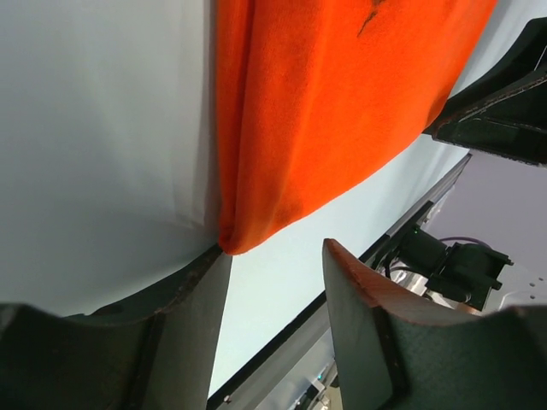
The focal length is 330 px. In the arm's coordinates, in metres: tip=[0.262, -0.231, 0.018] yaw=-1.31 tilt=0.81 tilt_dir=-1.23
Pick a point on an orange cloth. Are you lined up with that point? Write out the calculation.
Orange cloth: pixel (329, 84)
Spot straight below the gripper: (266, 242)
Offset right in the picture ≈ 0.037 m
Offset up in the picture ≈ 0.062 m
Picture right, in the arm's axes = (cos(yaw), sin(yaw)) = (cos(-1.31), sin(-1.31)) = (0.258, -0.966)
Picture up, in the arm's axes = (-sin(yaw), cos(yaw)) = (0.966, 0.258)
Move = offset right × picture right + offset up × picture up = 0.037 × (0.258, -0.966) + 0.062 × (0.966, 0.258) = (0.069, -0.020) m
Goal = tip + move = (0.262, -0.231) + (0.069, -0.020) = (0.331, -0.251) m
Length of the move = √(0.069² + (-0.020)²) = 0.072 m
Lined up (within 0.02 m)? 0.072 ≥ 0.02, so no
